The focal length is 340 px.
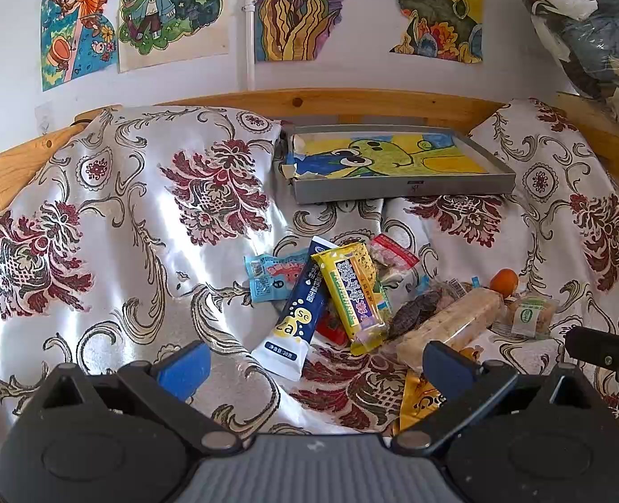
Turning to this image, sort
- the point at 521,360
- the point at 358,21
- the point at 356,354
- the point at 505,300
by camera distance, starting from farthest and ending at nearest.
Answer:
the point at 358,21 > the point at 505,300 > the point at 356,354 > the point at 521,360

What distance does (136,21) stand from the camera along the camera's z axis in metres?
0.535

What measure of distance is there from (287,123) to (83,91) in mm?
519

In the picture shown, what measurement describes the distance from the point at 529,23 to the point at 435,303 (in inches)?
32.65

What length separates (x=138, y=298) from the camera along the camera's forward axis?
294 millimetres

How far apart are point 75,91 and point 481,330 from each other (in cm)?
92.2

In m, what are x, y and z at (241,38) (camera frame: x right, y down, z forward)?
(-0.146, -0.453, 0.590)

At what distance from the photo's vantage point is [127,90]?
2.005ft

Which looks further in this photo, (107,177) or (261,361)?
(107,177)

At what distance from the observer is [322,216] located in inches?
17.96

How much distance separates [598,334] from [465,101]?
2.127 feet

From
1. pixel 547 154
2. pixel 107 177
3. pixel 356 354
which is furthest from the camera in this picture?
pixel 547 154

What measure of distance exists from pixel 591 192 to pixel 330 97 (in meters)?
0.505

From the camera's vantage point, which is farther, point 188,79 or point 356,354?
point 188,79

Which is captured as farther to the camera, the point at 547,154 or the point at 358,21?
the point at 358,21

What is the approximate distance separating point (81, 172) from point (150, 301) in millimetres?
235

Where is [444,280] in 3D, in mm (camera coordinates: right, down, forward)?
(159, 34, 368)

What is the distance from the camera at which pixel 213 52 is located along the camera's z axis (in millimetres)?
599

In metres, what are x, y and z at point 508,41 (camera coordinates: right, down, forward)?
(0.495, -0.537, 0.603)

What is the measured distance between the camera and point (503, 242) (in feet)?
1.276

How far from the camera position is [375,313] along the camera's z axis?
1.032ft

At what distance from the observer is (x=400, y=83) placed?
662mm

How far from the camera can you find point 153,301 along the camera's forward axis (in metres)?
0.285
